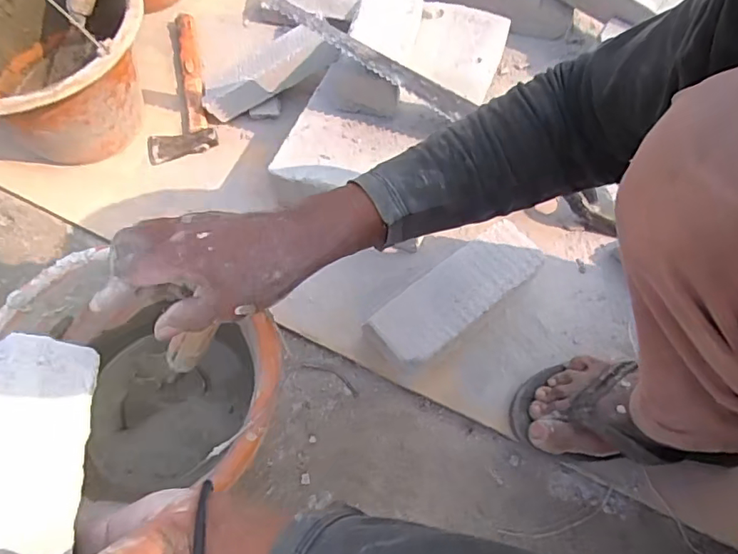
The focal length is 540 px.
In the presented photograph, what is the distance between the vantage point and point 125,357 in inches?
21.90

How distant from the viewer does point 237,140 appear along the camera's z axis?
0.771m

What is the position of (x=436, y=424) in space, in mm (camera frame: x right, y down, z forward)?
(75, 164, 601)

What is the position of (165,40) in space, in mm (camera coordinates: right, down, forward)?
(-326, -379, 858)

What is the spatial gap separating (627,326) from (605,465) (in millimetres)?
164

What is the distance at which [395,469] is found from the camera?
1.920 feet

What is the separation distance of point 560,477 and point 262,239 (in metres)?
0.428

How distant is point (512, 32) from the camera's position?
2.632 feet

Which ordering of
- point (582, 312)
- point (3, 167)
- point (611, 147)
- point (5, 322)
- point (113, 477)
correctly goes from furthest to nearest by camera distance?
1. point (3, 167)
2. point (582, 312)
3. point (113, 477)
4. point (5, 322)
5. point (611, 147)

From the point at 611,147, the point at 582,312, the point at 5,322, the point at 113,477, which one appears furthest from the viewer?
the point at 582,312

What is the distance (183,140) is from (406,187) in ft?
1.647

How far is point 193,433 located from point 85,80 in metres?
0.404

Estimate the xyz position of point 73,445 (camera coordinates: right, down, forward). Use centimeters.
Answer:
(-17.1, 9.8, 32.2)

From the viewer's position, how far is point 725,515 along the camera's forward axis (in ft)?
1.878

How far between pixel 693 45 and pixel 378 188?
198mm

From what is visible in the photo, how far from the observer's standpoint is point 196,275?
0.337 m

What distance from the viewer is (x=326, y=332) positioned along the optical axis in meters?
0.628

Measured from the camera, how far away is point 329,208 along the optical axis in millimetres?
367

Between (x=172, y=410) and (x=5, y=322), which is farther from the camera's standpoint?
(x=172, y=410)

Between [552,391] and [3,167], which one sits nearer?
[552,391]

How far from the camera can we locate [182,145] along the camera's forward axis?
2.475 ft

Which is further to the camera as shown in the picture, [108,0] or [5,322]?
[108,0]

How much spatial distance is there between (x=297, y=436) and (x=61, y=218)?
1.412 ft
